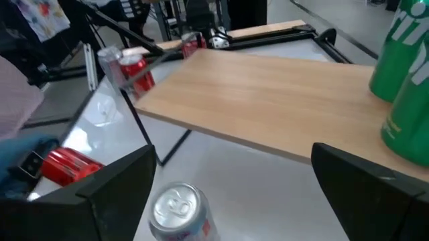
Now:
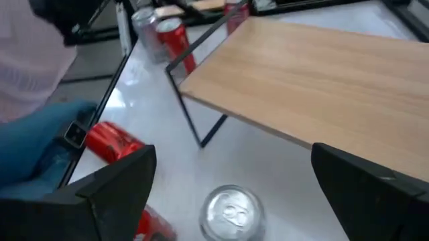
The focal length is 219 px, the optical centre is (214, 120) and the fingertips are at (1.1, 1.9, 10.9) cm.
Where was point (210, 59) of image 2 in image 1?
[164, 82]
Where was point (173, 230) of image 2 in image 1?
out of view
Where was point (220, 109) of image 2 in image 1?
[174, 121]
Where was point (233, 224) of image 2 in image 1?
[176, 214]
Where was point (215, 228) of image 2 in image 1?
[159, 220]
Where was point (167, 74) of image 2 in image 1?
[122, 93]
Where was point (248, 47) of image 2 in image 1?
[200, 71]
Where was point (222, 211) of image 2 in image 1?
[167, 204]
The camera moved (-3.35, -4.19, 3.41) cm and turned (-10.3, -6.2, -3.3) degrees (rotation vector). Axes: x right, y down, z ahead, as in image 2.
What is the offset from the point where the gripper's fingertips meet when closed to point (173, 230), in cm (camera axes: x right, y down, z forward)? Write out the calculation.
In image 1: out of view, so can't triangulate
Depth ~ 31.3 cm
Right of the camera = (x - centre x) * depth / focal length = (173 - 214) * 31.3 / 219 = -5.9 cm
Down from the camera = (y - centre y) * depth / focal length = (230 - 120) * 31.3 / 219 = 15.7 cm
From the fingertips = (right, down, depth) - fingertips = (-5.9, 15.7, 31.3) - (1.1, 1.9, 10.9) = (-7.0, 13.8, 20.4) cm
If I closed now, would that point be between the fingertips? no
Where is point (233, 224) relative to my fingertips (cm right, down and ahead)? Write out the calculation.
In image 1: (176, 214)
Lens distortion: small
With the camera's turn undone = (176, 214) rotated by (10.3, 6.2, 3.3) degrees = (198, 168)
Disparity in y = 168 - 224 = -56 px
Pixels from centre = 168 - 120 = 48 px
Depth = (focal length * move down - pixels from centre * move ahead) / disparity = (219 * (-4.19) - 48 * 3.41) / (-56) = (-917.61 - 163.68) / (-56) = -1081.29 / (-56) = 19.3 cm
Right of the camera = (x - centre x) * depth / focal length = (233 - 214) * 19.3 / 219 = 1.7 cm
Down from the camera = (y - centre y) * depth / focal length = (224 - 120) * 19.3 / 219 = 9.2 cm
From the fingertips = (right, down, depth) - fingertips = (1.7, 9.2, 19.3) - (1.1, 1.9, 10.9) = (0.6, 7.3, 8.4) cm
If I closed now, would that point be between the fingertips? no
